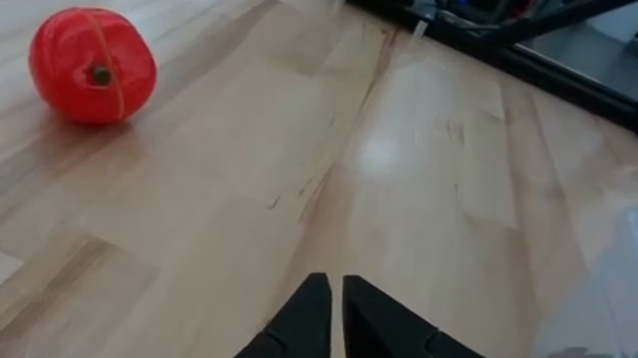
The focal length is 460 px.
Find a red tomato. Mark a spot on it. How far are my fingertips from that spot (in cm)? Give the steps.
Where the fingertips would meet: at (337, 302), depth ≈ 11.0 cm
Red tomato: at (91, 63), depth ≈ 21.4 cm
Ahead = object depth - fingertip depth = 21.4 - 11.0 = 10.4 cm
Right of the fingertips ≈ -10.7 cm
Down from the fingertips ≈ -9.5 cm
Total distance = √(ahead² + right² + down²) = √(10.4² + (-10.7)² + (-9.5)²) = 17.7 cm
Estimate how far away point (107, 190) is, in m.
0.215
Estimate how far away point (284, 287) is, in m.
0.209
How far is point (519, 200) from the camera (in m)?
0.344
